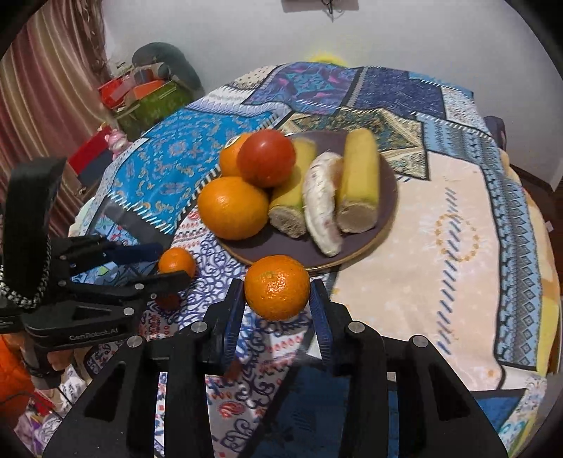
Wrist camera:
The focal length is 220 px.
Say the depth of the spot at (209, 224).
Around 17.5 centimeters
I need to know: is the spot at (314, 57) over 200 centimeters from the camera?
No
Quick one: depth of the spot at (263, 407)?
Around 10.8 centimeters
